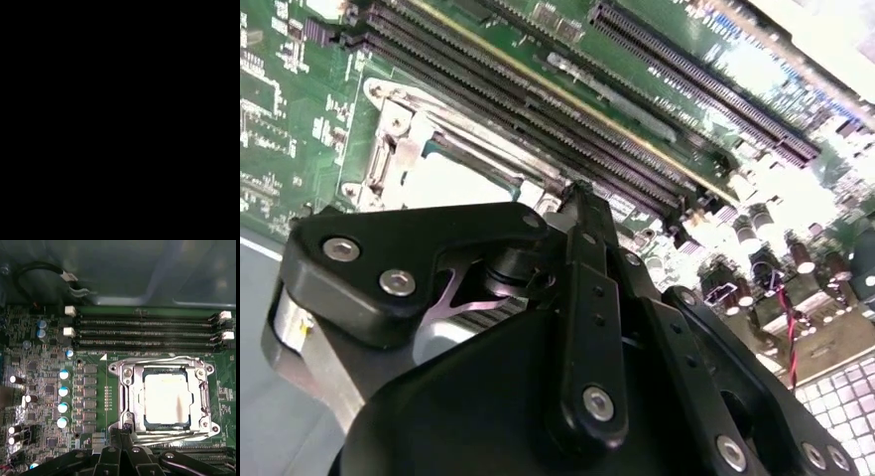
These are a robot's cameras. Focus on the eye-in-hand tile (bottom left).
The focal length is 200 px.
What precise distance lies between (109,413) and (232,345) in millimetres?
129

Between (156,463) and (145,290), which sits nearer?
(156,463)

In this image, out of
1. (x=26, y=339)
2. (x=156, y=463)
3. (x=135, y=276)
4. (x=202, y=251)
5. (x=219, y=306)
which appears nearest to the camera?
(x=156, y=463)

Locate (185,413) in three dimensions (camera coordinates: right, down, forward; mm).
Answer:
(60, 50, 177)

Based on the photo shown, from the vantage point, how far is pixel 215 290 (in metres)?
0.179

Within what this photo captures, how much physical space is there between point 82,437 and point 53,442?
26mm

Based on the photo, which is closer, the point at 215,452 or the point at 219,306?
the point at 215,452

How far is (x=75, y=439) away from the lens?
0.169 meters

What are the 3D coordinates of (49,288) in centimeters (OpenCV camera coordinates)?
(-5.9, -6.1, 16.7)

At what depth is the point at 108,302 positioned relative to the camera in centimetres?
19.7

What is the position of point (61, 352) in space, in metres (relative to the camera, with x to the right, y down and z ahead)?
(-0.054, -0.005, 0.183)

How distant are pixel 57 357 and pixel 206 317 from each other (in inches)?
6.15

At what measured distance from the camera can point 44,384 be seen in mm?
176

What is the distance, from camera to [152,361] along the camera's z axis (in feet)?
0.617

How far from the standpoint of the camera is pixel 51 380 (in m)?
0.177

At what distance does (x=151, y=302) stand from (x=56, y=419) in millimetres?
144

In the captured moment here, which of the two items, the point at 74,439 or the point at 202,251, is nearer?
the point at 202,251

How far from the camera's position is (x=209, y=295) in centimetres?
18.7

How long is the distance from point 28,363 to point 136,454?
128 mm

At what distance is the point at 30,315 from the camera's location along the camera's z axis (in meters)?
0.188

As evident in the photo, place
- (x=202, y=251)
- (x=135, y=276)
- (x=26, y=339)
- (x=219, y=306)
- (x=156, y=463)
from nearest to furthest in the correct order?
(x=156, y=463)
(x=202, y=251)
(x=135, y=276)
(x=26, y=339)
(x=219, y=306)

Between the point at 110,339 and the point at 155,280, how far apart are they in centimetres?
6.6

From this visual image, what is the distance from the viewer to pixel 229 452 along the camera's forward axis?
17.4cm
